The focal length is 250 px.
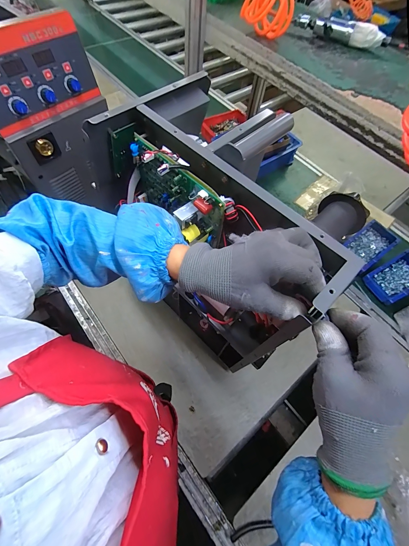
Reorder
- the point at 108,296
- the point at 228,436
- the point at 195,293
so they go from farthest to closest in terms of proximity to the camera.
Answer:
the point at 108,296 > the point at 228,436 > the point at 195,293

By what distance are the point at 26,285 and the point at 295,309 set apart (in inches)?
10.27

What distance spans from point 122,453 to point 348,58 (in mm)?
883

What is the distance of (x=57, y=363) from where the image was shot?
0.230 meters

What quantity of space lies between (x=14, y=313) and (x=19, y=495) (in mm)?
150

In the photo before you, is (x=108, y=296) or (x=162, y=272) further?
(x=108, y=296)

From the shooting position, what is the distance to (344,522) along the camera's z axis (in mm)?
197

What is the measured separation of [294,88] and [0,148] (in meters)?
0.755

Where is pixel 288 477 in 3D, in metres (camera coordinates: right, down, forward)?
(0.083, 0.204, 0.254)

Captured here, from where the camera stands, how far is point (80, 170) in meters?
0.665

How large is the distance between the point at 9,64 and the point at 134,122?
0.990ft

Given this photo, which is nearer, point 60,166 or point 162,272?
point 162,272

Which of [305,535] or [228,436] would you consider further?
[228,436]

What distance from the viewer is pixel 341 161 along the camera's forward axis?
110.4 cm

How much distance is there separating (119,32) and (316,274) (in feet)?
6.687

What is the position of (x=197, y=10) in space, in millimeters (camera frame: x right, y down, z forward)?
(-18, -686, 648)

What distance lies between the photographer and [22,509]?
0.134 meters

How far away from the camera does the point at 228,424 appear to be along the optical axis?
23.15 inches

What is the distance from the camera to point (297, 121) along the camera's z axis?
1.193m

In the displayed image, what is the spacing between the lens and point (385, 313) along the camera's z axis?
75.8cm

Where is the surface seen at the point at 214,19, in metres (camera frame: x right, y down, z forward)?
(0.026, -0.664, 0.652)

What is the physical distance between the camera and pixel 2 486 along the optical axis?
136mm

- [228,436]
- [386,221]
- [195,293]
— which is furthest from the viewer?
[386,221]
